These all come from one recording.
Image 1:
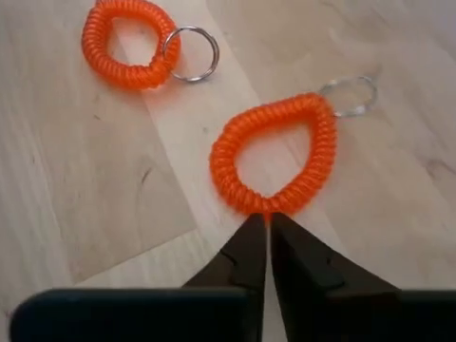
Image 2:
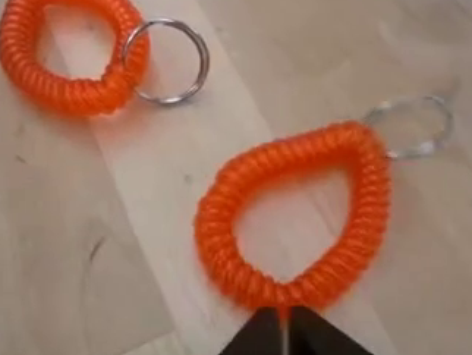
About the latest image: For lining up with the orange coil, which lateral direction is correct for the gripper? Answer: Left.
